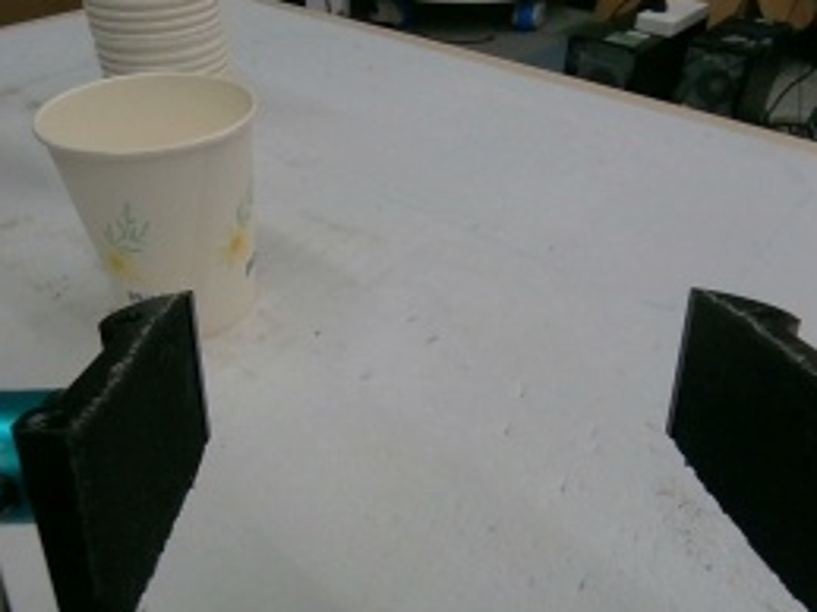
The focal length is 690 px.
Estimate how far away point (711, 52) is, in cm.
150.8
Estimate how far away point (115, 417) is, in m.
0.082
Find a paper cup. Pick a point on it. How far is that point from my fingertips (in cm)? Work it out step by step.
Where the fingertips would meet: at (438, 411), depth ≈ 11.2 cm
Paper cup: at (165, 235), depth ≈ 23.2 cm
Ahead = object depth - fingertip depth = 23.2 - 11.2 = 12.0 cm
Right of the fingertips ≈ -8.3 cm
Down from the fingertips ≈ -5.3 cm
Straight-line distance = sqrt(ahead^2 + right^2 + down^2) = sqrt(12.0^2 + (-8.3)^2 + (-5.3)^2) = 15.5 cm
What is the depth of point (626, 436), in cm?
22.6
